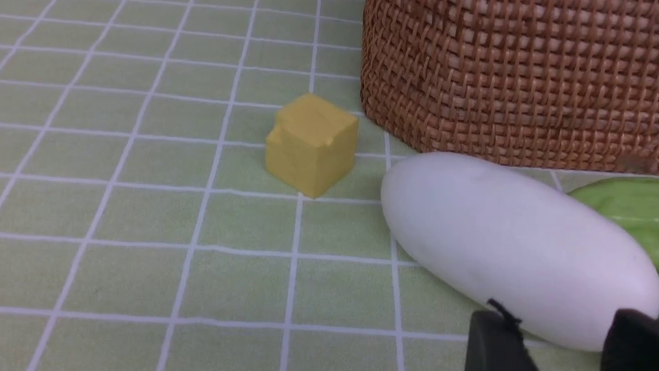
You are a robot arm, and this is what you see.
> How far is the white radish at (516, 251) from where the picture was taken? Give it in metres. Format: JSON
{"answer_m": 0.210}
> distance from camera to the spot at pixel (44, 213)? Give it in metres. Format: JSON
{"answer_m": 0.268}
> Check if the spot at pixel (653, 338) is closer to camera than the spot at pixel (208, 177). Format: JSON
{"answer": true}
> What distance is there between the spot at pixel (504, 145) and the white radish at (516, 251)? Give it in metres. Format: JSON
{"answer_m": 0.110}
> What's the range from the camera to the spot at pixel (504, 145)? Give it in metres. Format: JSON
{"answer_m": 0.306}
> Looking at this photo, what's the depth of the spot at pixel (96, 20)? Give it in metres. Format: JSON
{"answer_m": 0.400}
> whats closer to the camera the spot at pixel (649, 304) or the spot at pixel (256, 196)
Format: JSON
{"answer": "spot at pixel (649, 304)"}
